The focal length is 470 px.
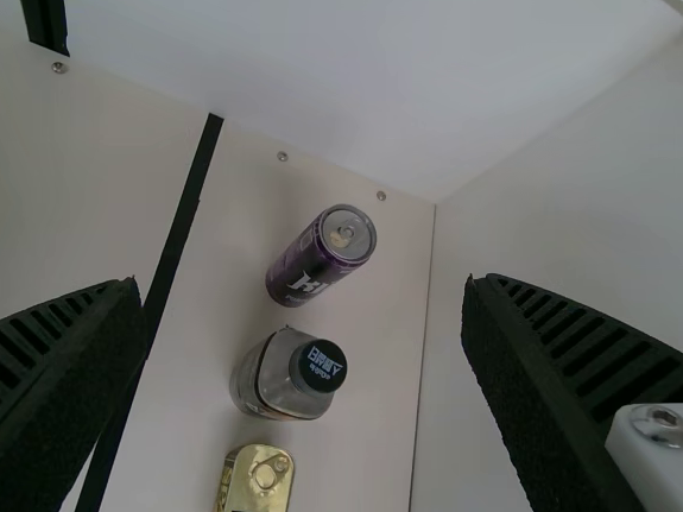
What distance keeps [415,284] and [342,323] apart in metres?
0.12

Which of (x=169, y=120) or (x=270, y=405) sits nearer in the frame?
(x=270, y=405)

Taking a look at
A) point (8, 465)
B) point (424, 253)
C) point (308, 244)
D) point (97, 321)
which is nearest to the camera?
point (8, 465)

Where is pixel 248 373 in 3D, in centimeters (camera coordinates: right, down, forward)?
(-7.9, 10.0, 39.5)

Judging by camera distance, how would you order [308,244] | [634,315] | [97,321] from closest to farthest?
[97,321], [634,315], [308,244]

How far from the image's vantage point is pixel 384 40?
0.43 meters

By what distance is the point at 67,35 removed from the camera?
0.48m

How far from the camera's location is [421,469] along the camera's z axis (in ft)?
1.65

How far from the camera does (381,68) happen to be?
460 millimetres

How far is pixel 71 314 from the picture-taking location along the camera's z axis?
91 mm

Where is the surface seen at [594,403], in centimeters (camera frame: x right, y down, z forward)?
(3.9, 2.3, 7.1)

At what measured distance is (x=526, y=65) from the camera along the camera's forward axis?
1.414ft

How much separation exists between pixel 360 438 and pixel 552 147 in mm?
362

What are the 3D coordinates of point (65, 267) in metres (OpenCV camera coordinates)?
(-0.258, 0.011, 0.431)

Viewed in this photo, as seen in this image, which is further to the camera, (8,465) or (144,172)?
(144,172)

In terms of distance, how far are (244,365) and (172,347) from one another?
0.08 m

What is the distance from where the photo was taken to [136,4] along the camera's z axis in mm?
433

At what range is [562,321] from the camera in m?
0.09

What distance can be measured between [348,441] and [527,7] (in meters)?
0.44

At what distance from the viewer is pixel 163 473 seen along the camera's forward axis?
40.9 cm

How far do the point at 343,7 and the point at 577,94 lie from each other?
235 mm

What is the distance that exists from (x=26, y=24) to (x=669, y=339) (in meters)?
0.64

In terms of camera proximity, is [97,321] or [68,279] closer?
[97,321]
